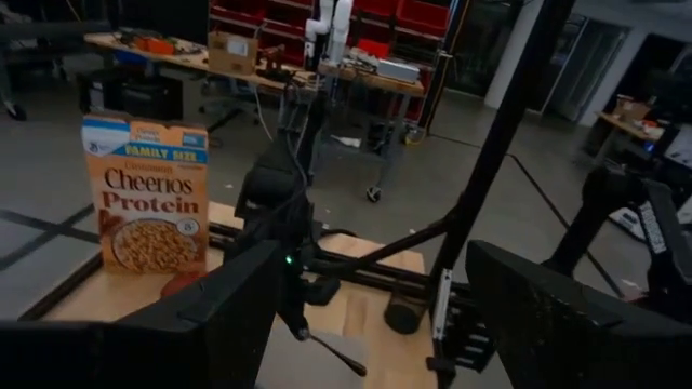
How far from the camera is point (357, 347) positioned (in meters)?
0.709

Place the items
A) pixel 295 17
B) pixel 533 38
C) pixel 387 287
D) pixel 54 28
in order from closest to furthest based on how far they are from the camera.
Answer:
pixel 533 38, pixel 387 287, pixel 54 28, pixel 295 17

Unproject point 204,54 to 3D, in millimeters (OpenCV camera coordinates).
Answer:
(-1229, -1227, 2984)

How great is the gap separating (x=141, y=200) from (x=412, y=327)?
0.614 metres

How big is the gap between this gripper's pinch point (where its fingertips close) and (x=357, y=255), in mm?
864

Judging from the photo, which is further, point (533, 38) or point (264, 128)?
point (264, 128)

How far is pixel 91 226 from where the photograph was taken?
2040 mm

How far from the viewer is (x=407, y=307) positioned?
797 mm

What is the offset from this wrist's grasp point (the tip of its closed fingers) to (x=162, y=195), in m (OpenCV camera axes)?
(-0.360, -0.024, 0.547)

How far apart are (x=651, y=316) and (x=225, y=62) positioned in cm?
300.5

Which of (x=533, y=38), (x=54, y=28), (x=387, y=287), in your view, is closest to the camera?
(x=533, y=38)

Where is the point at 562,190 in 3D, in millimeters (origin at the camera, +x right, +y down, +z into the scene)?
(2635, -84, 4269)

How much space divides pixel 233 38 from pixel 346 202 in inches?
60.36

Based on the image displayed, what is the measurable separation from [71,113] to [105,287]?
3.400m

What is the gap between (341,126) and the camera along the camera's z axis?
3427 mm

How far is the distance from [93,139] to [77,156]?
8.694 ft

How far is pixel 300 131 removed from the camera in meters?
0.556

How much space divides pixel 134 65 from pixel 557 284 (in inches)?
151.67

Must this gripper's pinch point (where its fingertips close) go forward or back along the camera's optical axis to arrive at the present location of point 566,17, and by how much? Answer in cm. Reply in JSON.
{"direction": "forward", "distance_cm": 44.6}

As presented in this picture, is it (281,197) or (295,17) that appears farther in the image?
(295,17)

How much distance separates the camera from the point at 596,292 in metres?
0.070

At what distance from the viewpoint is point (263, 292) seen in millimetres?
89

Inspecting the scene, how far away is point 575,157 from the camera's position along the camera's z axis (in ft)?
18.009

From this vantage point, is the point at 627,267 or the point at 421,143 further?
the point at 421,143

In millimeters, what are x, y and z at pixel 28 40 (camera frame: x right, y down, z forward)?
(-2744, -1350, 2983)

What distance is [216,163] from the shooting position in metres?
3.029

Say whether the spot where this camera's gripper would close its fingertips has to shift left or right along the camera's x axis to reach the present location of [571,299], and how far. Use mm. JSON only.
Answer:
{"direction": "right", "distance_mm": 33}
